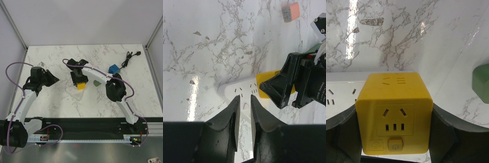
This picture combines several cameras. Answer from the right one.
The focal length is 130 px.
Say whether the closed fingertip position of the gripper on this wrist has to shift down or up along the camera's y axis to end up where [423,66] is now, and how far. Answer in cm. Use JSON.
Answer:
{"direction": "up", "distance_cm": 4.1}

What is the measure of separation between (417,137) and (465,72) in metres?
0.122

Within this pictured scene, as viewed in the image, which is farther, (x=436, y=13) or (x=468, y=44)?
(x=468, y=44)

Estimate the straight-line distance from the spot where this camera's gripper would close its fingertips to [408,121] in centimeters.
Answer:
4.5

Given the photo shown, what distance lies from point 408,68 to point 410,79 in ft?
0.182

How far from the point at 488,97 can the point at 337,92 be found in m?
0.191

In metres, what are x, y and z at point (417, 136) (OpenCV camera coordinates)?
(0.009, 0.046, 0.112)

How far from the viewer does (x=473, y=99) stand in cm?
22.2

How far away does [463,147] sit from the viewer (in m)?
0.060

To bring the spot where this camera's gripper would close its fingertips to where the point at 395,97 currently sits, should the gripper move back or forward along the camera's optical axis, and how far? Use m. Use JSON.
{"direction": "back", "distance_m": 0.048}

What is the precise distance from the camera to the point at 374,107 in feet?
0.319

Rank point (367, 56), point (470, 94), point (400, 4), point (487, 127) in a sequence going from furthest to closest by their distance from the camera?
1. point (487, 127)
2. point (470, 94)
3. point (367, 56)
4. point (400, 4)

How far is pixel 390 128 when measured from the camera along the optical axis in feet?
0.354

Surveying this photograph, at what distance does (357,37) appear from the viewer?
0.493 feet

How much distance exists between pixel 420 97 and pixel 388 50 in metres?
0.086

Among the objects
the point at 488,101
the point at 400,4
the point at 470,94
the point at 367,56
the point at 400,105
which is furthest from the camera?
the point at 470,94

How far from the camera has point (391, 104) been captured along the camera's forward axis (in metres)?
0.098

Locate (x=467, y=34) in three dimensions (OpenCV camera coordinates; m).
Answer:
(0.070, -0.054, 0.160)

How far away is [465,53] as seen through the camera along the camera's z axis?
173 millimetres

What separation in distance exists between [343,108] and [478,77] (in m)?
0.177

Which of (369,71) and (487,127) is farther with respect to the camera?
(487,127)

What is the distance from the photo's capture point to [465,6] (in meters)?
0.142

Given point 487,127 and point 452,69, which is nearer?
point 452,69

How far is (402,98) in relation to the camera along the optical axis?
100mm

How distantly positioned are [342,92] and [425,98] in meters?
0.101

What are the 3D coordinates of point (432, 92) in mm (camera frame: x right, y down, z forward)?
(38, 17, 208)

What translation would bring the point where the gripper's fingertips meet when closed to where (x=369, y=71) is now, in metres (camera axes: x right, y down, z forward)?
(-0.037, -0.034, 0.029)
